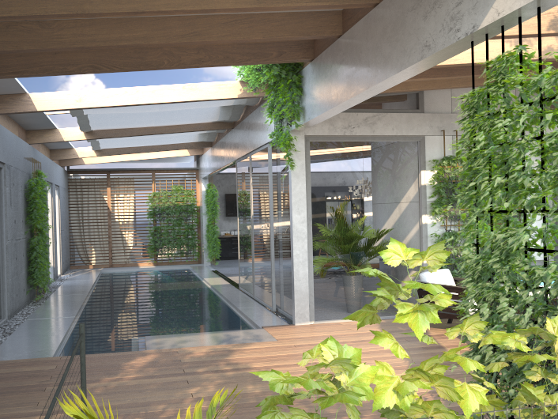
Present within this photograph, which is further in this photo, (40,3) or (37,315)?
(37,315)

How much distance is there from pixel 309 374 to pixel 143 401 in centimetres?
414

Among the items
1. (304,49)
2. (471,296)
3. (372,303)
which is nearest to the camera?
(372,303)

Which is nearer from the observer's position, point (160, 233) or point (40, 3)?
point (40, 3)

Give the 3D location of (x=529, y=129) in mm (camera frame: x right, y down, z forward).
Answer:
(1467, -470, 4062)

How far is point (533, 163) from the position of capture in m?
3.85

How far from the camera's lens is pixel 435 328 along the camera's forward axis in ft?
30.0

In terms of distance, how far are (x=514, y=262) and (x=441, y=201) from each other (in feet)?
19.5

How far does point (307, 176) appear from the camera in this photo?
9.83 m

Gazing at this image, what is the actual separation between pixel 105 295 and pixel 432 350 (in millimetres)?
9139

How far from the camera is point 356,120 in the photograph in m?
9.97

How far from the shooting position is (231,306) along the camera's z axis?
12.7 metres

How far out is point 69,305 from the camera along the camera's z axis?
12897mm

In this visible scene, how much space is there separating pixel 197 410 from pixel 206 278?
1531 centimetres

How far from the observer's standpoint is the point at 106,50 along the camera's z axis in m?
7.97

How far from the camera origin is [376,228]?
1008cm

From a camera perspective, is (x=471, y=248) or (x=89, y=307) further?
(x=89, y=307)

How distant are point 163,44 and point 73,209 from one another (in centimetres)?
1622

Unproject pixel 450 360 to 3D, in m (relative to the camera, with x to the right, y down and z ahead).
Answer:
(0.55, 0.48, 2.22)

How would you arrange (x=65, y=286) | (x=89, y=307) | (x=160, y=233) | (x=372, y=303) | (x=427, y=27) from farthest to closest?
(x=160, y=233), (x=65, y=286), (x=89, y=307), (x=427, y=27), (x=372, y=303)

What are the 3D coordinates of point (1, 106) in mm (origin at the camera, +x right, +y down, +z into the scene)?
(-3984, -1480, 10230)

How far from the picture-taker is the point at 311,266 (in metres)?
9.83

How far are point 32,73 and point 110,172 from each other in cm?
1489
